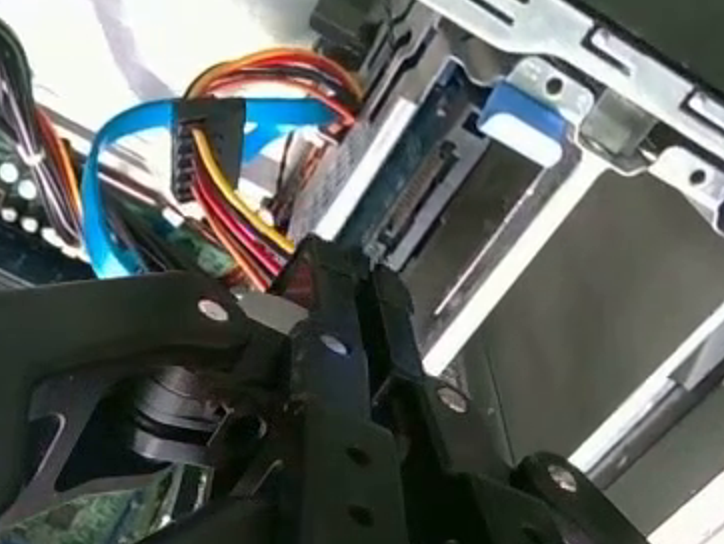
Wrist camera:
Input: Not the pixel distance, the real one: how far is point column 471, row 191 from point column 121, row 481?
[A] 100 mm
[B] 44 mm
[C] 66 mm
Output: A
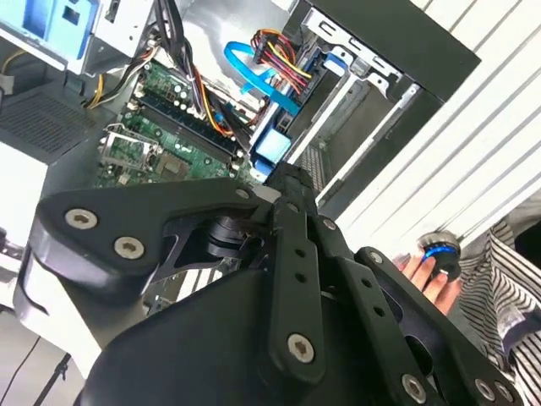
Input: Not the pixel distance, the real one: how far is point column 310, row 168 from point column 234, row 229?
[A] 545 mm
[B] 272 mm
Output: B
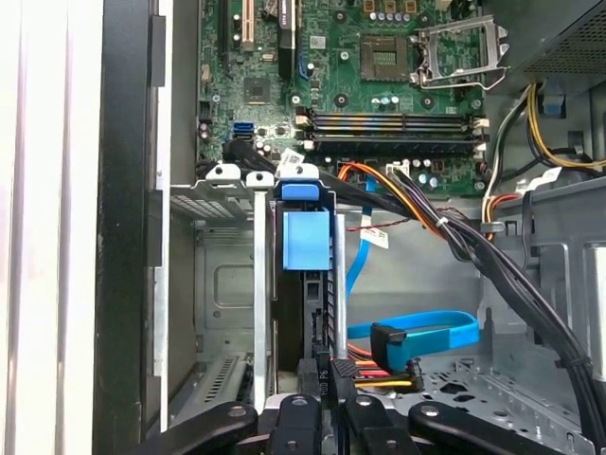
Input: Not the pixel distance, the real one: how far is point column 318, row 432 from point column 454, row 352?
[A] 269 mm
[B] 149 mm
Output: A
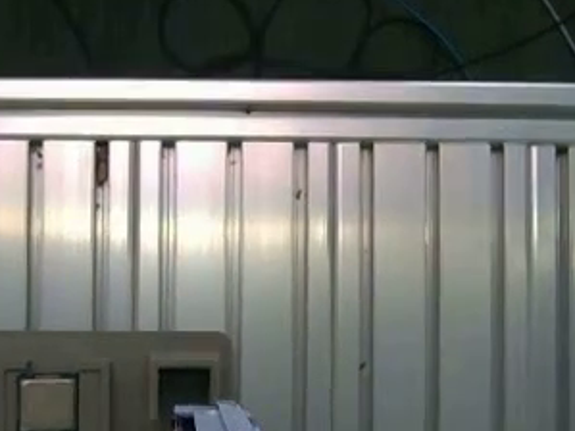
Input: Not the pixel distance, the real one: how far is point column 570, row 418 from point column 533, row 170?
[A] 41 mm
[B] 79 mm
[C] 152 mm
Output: C
